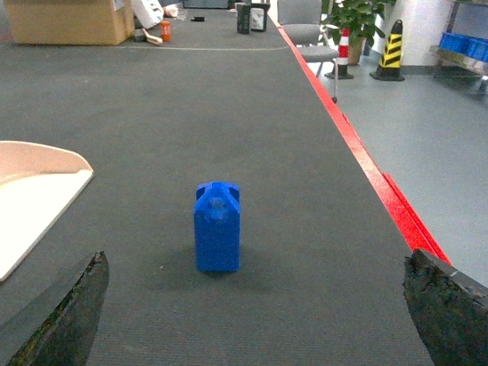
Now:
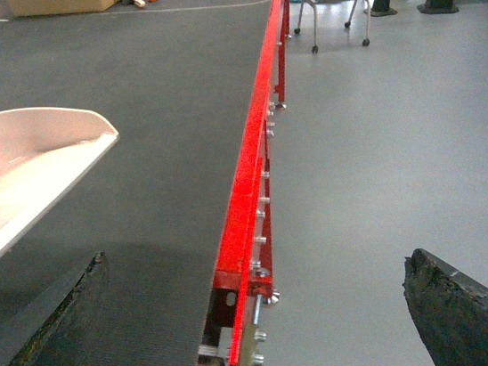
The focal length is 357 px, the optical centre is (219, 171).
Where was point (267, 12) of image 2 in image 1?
[292, 55]
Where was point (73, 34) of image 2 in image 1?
[94, 61]
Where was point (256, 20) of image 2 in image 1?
[283, 61]
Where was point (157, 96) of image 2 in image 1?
[225, 117]
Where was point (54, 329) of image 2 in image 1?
on the gripper
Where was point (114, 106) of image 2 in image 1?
[183, 124]
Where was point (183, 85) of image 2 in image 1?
[247, 109]
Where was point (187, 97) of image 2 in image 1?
[259, 119]
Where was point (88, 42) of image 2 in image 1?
[116, 69]
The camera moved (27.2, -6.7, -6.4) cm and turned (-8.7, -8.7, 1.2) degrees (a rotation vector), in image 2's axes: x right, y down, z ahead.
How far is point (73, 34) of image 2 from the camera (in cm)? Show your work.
In image 1: (94, 61)
Lens distortion: small
Without the rotation = (94, 61) rotated by (8.7, 8.7, -1.2) degrees = (144, 7)
Shift in x = 144 − 73 = 71 px
Pixels from centre = 144 − 219 = -75 px
Depth = (focal length × move right − pixels from centre × move ahead) / shift = (357 × 27.2 − (-75) × (-6.4)) / 71 = (9710.4 − 480) / 71 = 9230.4 / 71 = 130.0 cm
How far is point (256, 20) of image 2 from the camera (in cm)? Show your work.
In image 1: (283, 61)
Lens distortion: small
Without the rotation = (283, 61) rotated by (8.7, 8.7, -1.2) degrees = (344, -10)
Shift in x = 344 − 256 = 88 px
Pixels from centre = 344 − 219 = 125 px
Depth = (focal length × move right − pixels from centre × move ahead) / shift = (357 × 27.2 − 125 × (-6.4)) / 88 = (9710.4 − (-800)) / 88 = 10510.4 / 88 = 119.4 cm
